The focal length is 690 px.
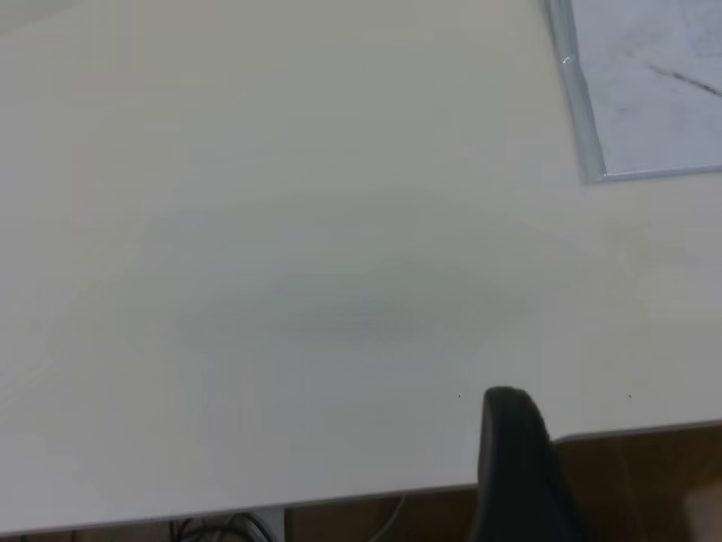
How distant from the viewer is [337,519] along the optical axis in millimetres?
1244

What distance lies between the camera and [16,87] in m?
0.60

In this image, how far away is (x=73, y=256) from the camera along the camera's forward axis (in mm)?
530

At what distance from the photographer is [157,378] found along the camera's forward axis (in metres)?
0.49

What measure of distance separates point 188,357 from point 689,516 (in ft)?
3.99

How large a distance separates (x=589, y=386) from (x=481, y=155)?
199mm

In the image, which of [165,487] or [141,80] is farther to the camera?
[141,80]

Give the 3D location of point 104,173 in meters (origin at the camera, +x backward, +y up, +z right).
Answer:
(-0.558, 0.085, -0.212)

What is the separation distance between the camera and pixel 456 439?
1.528ft

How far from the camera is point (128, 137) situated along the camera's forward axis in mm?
572

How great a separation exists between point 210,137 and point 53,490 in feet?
0.95

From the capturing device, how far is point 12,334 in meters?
0.51

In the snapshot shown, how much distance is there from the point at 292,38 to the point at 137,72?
0.449 feet

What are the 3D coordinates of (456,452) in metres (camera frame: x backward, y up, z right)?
(-0.462, -0.116, 0.058)

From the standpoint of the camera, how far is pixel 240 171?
1.823 feet

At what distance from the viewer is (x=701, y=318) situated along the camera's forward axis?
495mm

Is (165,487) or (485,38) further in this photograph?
(485,38)

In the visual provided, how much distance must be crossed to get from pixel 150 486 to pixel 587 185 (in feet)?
1.26

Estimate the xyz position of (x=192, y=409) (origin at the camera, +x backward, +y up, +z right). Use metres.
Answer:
(-0.479, -0.090, -0.122)

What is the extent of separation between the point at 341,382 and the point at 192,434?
0.350ft
